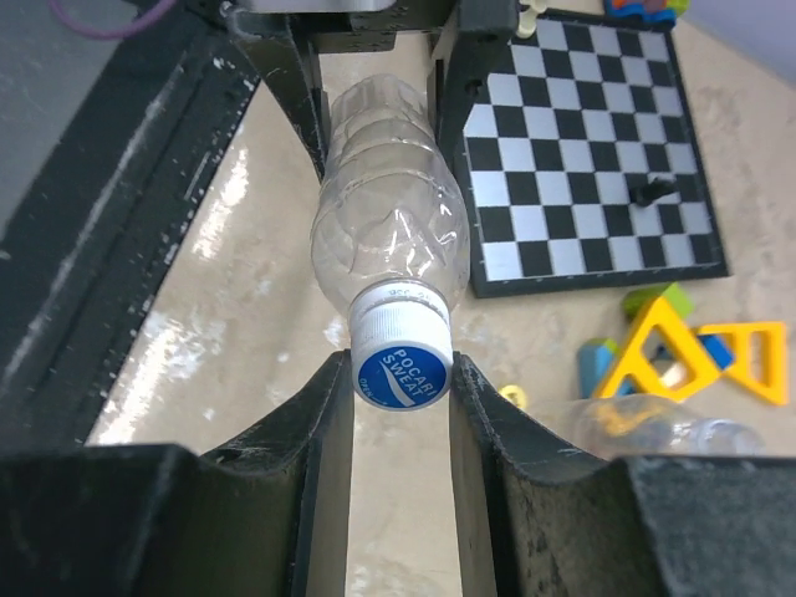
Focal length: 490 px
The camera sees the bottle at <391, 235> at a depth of 6.5 in.
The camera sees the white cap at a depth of 5.3 in.
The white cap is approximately 1.1 in in width.
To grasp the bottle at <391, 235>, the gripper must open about 2.3 in.
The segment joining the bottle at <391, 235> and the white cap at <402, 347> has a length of 1.8 in.
